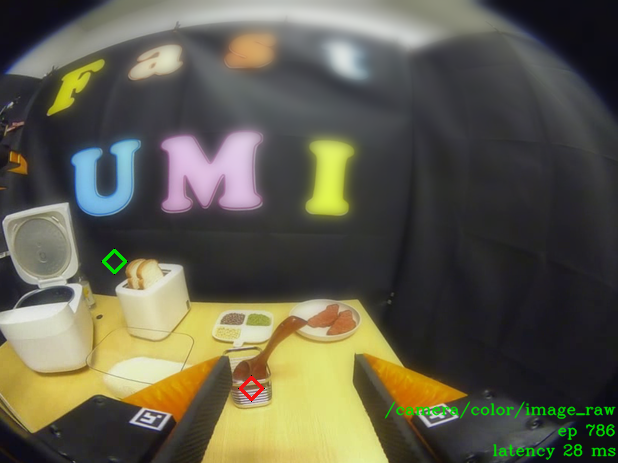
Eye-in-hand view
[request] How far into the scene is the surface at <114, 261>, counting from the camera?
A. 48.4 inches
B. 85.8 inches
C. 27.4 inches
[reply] C
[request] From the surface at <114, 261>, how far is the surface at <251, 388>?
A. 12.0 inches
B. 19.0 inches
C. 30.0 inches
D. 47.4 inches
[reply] C
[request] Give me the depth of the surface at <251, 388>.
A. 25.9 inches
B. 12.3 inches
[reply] B
